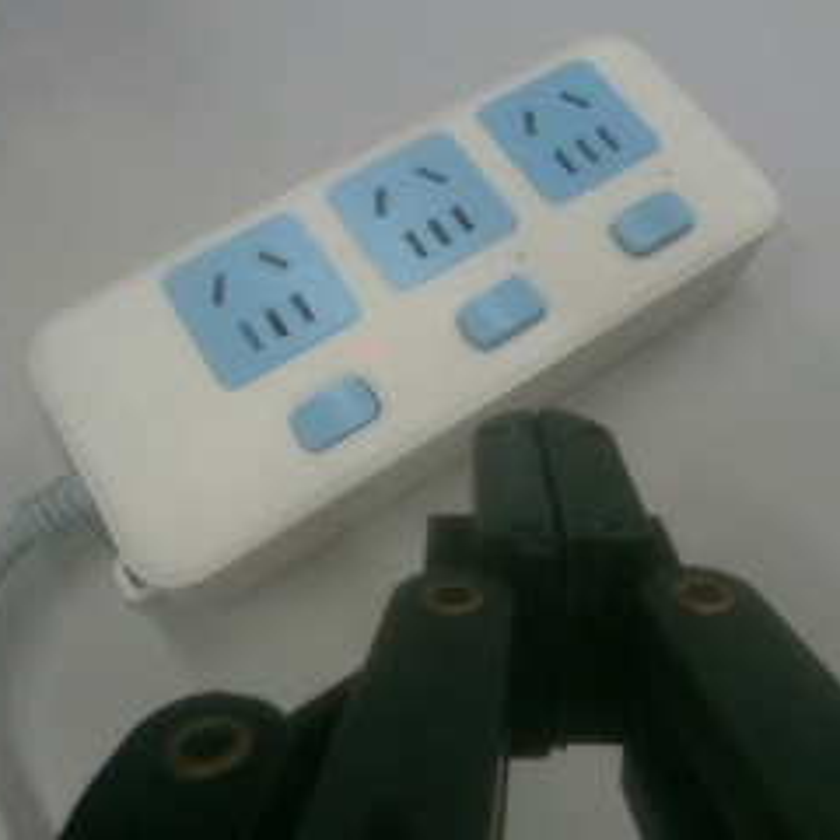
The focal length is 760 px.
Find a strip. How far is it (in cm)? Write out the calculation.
Position in the image: (411, 299)
Edge pixels: (88, 484), (724, 137)
Span in the image = √((724 - 88)² + (484 - 137)²) = 725 px
Actual span ≈ 16.3 cm
Depth = focal length · actual span / span in the image = 760 · 16.3 / 725 = 17.1 cm
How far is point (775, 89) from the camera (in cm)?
22.6
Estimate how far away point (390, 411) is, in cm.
15.8
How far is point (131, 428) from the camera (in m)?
0.156
